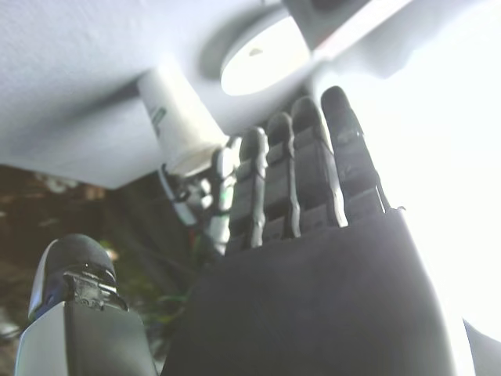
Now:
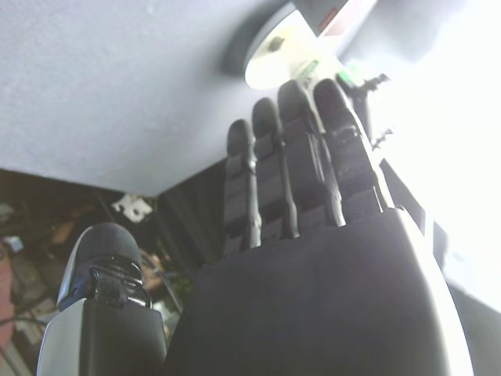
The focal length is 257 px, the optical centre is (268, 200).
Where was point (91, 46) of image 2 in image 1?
[72, 31]
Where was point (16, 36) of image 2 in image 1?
out of view
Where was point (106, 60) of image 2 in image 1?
[86, 47]
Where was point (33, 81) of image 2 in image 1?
out of view
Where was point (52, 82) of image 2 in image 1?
[20, 63]
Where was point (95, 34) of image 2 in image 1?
[79, 18]
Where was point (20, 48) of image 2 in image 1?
out of view
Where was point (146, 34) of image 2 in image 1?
[133, 25]
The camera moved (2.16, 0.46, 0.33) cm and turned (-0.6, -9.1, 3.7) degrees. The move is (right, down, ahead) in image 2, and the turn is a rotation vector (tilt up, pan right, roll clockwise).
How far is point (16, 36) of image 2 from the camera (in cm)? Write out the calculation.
Same point in image 1: out of view, so can't triangulate
Depth ~ 17.3 cm
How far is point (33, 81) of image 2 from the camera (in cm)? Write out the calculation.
Same point in image 1: out of view, so can't triangulate
Depth ~ 21.5 cm
